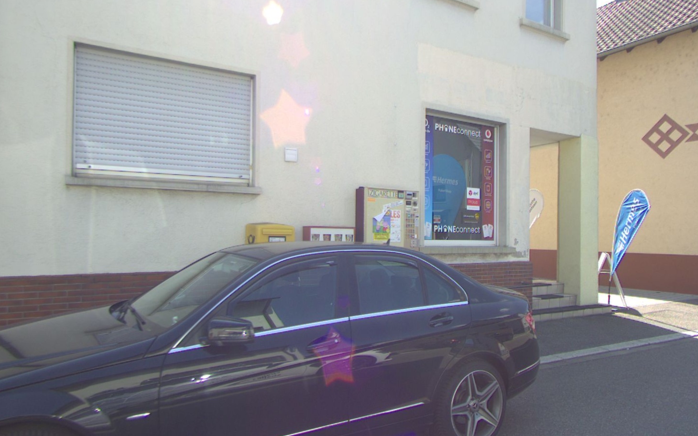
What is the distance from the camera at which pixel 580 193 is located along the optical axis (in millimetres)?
9299

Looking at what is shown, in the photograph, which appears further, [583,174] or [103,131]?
[583,174]

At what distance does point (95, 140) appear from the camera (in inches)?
194

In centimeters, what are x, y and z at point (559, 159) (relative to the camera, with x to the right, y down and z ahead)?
(414, -111, 951)

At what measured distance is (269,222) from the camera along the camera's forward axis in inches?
217

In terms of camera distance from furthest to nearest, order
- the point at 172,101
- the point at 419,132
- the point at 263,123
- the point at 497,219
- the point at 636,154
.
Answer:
the point at 636,154 → the point at 497,219 → the point at 419,132 → the point at 263,123 → the point at 172,101

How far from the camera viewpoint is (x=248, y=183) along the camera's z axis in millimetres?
5673

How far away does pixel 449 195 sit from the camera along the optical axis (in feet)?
26.9

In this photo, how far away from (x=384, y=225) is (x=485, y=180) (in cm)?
268

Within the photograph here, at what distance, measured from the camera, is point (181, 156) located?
5.41 metres

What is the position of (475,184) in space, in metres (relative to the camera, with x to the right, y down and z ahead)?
(2.33, -0.59, 8.86)

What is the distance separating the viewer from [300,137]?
20.0 feet

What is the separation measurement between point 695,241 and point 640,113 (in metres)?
3.53

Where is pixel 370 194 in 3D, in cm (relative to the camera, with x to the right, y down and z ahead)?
(28, -30, 634)

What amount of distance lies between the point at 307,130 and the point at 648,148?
35.9 feet

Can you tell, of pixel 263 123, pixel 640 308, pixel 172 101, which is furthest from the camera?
pixel 640 308

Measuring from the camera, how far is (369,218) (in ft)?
20.7

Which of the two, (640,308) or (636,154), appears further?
(636,154)

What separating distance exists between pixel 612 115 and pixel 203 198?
12667 mm

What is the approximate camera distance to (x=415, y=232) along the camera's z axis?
7112 millimetres

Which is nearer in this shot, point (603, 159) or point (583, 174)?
point (583, 174)

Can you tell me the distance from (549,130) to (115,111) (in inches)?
293

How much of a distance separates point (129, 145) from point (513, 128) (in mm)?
6218
